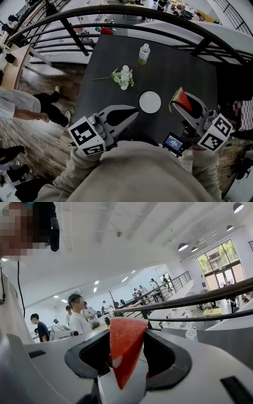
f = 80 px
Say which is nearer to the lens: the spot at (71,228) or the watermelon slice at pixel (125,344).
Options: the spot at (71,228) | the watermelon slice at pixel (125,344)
the watermelon slice at pixel (125,344)
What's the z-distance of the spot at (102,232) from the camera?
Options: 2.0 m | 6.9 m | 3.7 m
2.0 m
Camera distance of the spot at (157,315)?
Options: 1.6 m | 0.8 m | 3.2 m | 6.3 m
3.2 m
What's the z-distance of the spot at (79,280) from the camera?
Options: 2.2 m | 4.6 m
2.2 m
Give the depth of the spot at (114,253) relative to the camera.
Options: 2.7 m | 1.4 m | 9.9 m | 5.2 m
2.7 m
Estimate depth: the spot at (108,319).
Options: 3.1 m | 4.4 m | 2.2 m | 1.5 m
2.2 m
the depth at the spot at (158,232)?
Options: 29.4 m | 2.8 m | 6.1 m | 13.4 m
2.8 m
